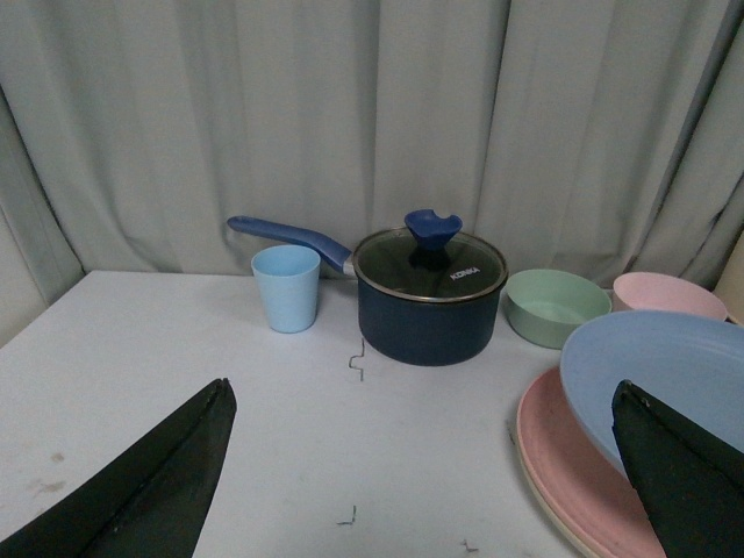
Still short of the blue plate near (x=669, y=367) after the jaws advance 100 millimetres straight ahead?
Yes.
do i go right to grab the blue plate near (x=669, y=367)?
Yes.
Is the pink plate near (x=556, y=453) less than 200 millimetres from the gripper's fingertips?
No.
